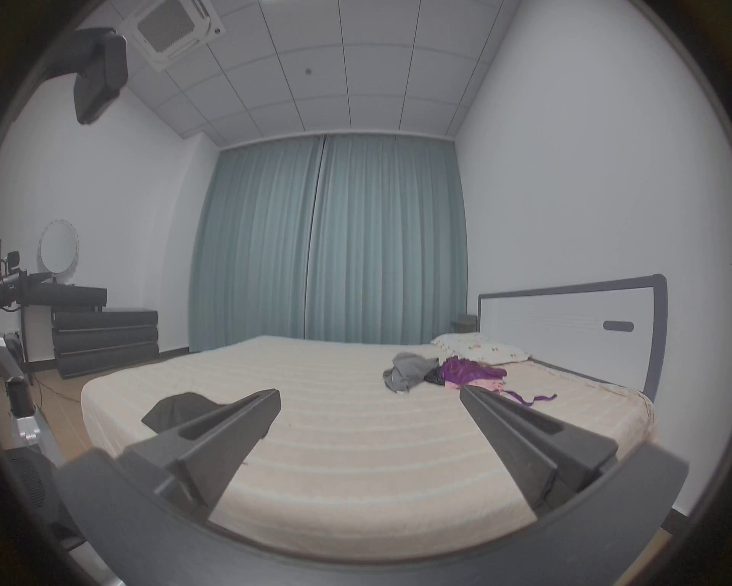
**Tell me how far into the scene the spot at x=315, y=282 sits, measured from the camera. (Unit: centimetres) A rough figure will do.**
200 centimetres

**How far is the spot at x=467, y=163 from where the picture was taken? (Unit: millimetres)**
1813 millimetres

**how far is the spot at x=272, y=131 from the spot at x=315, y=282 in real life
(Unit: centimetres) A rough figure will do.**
212 centimetres

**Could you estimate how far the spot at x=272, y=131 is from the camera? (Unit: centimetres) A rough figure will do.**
199 centimetres

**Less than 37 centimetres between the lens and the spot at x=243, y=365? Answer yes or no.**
No

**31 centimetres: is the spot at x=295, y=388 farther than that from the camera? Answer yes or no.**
Yes

